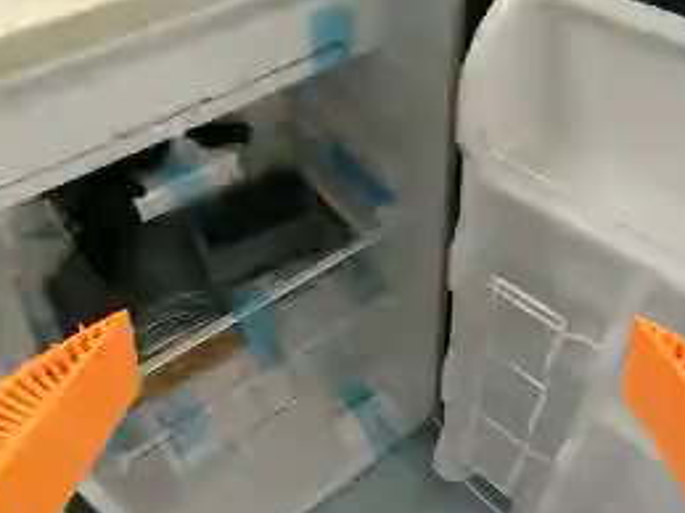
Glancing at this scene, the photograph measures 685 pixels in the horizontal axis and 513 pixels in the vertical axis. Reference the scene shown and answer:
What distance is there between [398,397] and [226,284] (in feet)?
1.12

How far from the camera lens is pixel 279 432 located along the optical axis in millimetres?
926

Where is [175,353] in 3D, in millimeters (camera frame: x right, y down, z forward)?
(-172, 99, 687)

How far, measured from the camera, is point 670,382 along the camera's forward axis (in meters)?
0.16

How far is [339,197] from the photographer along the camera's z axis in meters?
0.87

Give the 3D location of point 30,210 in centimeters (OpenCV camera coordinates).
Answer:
(-35.8, -5.5, 75.2)

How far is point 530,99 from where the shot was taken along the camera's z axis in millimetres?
446

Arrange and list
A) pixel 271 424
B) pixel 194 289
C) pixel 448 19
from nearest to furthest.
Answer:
1. pixel 448 19
2. pixel 194 289
3. pixel 271 424

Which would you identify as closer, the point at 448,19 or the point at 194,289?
the point at 448,19

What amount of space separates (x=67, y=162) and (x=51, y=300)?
1.097 ft

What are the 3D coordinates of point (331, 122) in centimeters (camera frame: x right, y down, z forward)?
(-1.2, -17.0, 79.0)

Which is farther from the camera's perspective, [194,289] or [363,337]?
[363,337]

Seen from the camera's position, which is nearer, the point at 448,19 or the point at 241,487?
the point at 448,19

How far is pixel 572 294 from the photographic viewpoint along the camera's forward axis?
1.640 ft

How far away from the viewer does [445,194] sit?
63.0 centimetres

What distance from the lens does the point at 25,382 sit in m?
0.16

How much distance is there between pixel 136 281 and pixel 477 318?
16.11 inches

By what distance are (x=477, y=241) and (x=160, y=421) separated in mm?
443

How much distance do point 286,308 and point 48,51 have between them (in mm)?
529

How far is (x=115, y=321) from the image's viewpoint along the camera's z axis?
0.582ft

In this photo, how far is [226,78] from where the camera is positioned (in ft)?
1.67

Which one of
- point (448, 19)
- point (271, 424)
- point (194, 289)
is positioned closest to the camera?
point (448, 19)

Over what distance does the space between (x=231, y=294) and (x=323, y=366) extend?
0.22 meters
